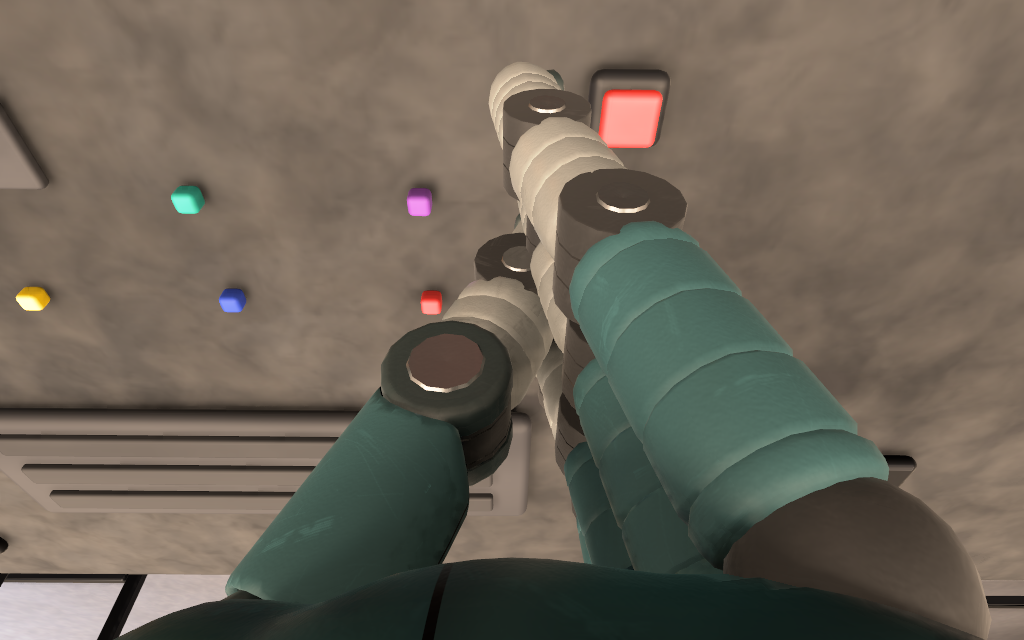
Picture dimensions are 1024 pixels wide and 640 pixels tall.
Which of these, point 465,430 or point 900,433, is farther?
point 900,433

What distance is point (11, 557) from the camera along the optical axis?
1.988 ft

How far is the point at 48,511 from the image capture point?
1.758ft

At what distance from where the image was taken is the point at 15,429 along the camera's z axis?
41.4cm

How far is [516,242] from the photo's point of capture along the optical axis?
0.414ft

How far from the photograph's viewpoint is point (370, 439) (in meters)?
0.09

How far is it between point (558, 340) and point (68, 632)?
4.02 metres

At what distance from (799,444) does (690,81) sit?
0.25m

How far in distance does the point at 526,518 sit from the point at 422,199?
0.36 metres

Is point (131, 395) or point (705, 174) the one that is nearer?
point (705, 174)

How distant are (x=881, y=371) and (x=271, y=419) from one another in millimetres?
435

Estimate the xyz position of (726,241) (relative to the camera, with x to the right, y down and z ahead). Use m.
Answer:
(0.121, -0.044, 0.318)

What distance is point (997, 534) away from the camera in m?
0.56

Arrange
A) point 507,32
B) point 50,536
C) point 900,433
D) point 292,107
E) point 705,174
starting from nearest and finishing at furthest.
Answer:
point 507,32, point 292,107, point 705,174, point 900,433, point 50,536

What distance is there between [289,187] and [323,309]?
87mm

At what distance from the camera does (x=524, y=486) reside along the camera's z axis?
471mm

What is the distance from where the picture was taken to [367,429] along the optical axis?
0.288ft

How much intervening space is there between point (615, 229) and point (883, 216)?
0.997 feet

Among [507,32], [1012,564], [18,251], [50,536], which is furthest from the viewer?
[1012,564]

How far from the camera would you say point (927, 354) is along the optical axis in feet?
1.25

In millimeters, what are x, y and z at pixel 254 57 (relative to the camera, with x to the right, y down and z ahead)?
(-114, -116, 250)

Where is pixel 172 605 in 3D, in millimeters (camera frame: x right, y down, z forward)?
(-1612, 1355, 2685)

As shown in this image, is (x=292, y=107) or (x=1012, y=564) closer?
(x=292, y=107)
